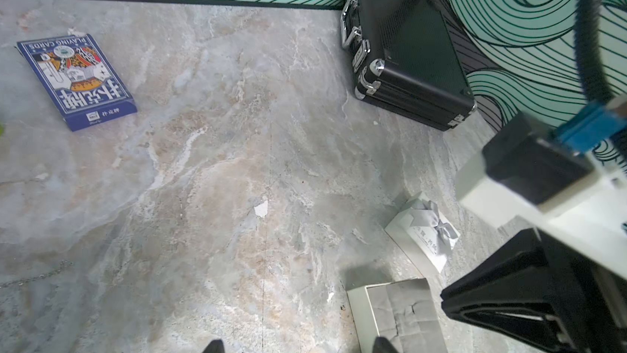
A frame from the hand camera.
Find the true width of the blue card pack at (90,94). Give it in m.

0.062

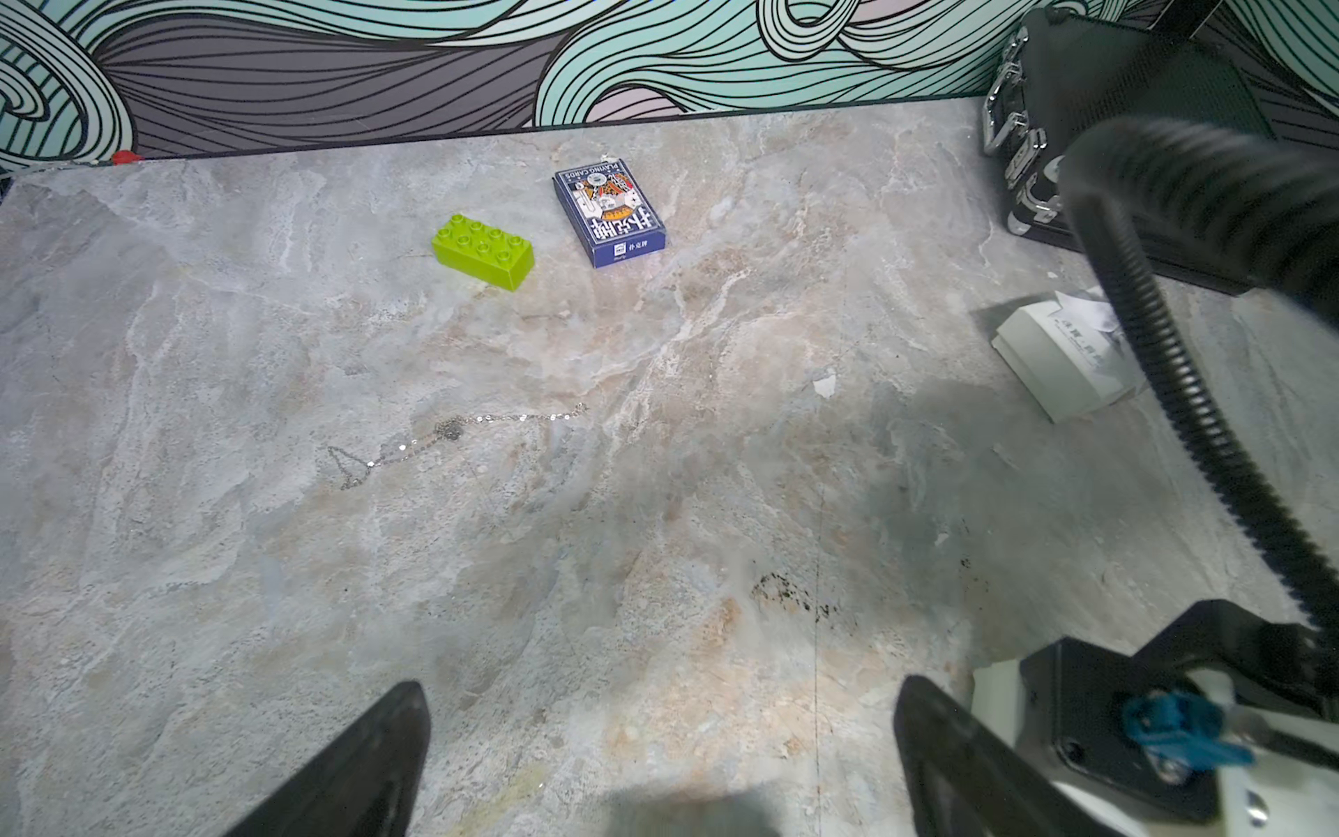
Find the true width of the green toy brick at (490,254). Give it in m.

0.036

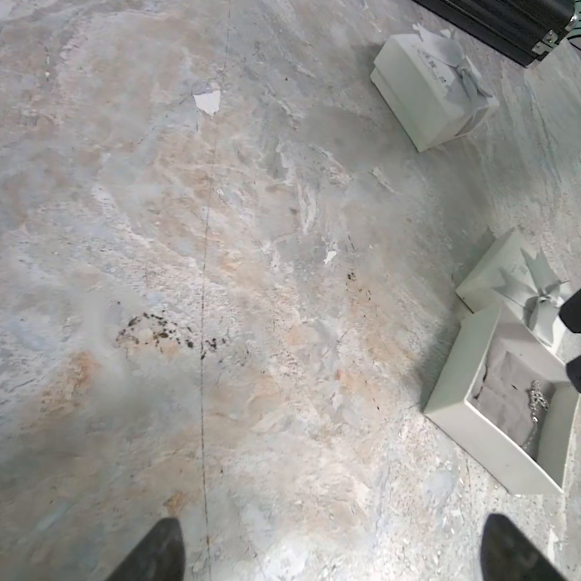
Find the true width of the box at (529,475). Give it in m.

0.088

